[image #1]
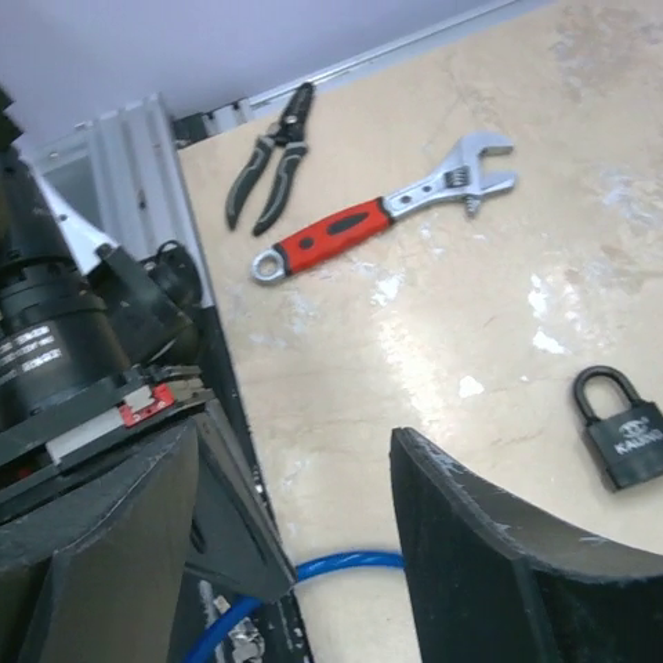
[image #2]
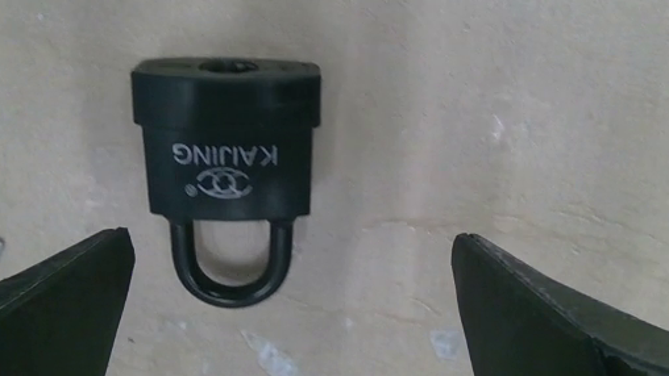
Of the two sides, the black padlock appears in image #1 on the right.
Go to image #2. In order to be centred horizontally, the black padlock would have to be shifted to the right.
